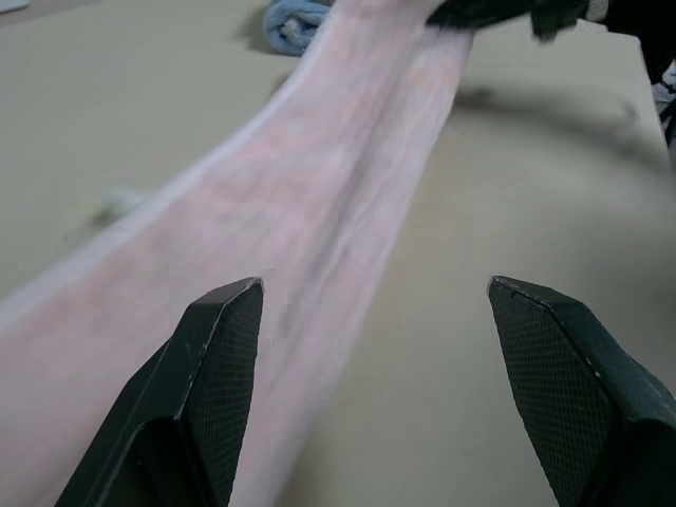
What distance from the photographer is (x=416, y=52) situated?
26.2cm

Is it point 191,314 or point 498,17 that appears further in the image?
point 498,17

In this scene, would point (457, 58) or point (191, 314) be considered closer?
point (191, 314)

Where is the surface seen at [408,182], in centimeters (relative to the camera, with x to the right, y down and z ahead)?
(3.7, -3.9, 22.2)

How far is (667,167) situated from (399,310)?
0.777ft

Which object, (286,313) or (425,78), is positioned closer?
(286,313)

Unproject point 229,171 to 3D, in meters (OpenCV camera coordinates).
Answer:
(-0.053, -0.041, 0.204)

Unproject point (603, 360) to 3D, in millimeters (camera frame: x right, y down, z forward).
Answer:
(41, 16, 64)

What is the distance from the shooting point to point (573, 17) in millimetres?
241

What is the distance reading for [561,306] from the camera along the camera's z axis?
0.248 ft

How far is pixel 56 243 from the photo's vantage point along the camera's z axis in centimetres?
18.4

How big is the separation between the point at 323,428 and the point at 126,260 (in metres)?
0.100

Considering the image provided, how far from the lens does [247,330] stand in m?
0.090

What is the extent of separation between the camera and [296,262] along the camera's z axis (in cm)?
17.8

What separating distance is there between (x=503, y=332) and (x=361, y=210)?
0.115 m

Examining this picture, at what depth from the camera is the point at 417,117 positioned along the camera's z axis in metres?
0.243

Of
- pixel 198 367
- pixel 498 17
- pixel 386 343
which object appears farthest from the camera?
pixel 498 17

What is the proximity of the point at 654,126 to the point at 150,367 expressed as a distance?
0.391m

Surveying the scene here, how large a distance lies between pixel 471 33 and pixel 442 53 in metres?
0.028

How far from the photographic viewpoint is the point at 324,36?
0.260m

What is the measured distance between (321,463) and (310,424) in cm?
1.3

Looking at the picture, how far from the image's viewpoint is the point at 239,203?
0.195 metres

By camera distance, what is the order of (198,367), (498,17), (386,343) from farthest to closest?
1. (498,17)
2. (386,343)
3. (198,367)
